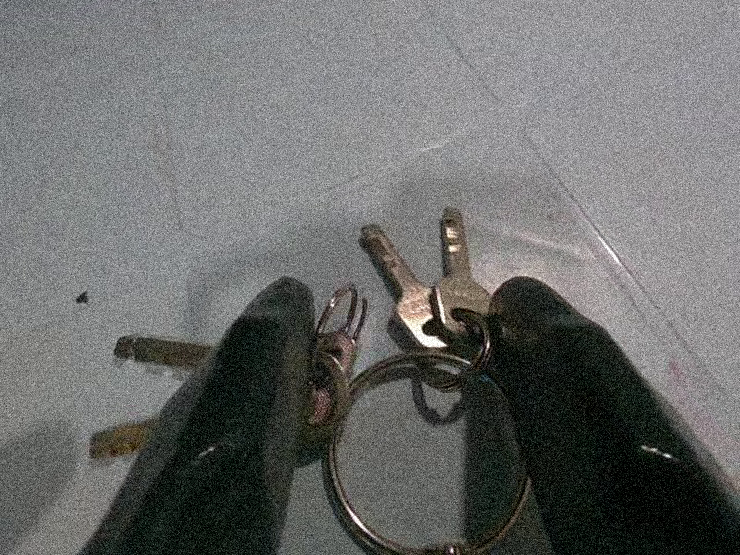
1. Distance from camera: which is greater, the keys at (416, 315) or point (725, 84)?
Point (725, 84)
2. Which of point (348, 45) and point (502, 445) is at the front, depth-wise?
Point (502, 445)
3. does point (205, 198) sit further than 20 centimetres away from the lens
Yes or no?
No
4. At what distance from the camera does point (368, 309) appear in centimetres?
11.8 centimetres
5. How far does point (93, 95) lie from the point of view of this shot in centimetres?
17.0 centimetres
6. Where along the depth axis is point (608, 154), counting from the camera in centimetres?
13.9 centimetres
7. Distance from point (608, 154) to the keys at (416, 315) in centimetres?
8.0 centimetres
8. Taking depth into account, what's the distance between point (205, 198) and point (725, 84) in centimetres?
17.0 centimetres
